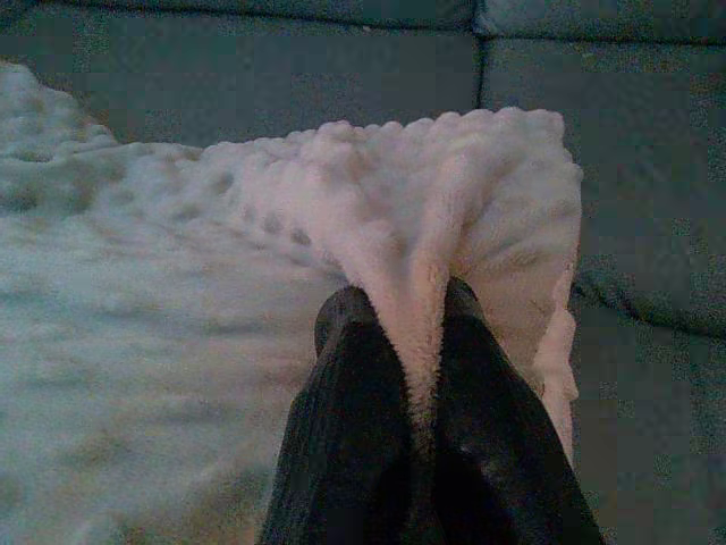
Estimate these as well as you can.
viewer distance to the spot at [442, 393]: 0.06 m
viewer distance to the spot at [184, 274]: 0.11 m
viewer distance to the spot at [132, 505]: 0.07 m
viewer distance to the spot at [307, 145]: 0.15 m
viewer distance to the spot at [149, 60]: 0.42 m
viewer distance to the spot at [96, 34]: 0.44 m
